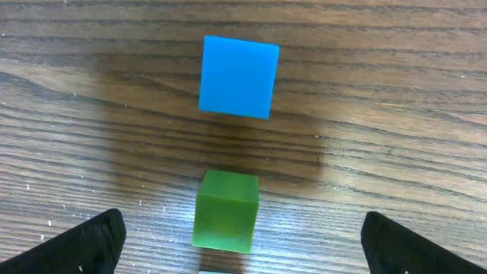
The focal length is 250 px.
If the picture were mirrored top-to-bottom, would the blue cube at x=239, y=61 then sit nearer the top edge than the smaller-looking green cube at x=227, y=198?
No.
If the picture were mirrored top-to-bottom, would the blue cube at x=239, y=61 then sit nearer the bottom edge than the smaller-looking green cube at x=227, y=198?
Yes.
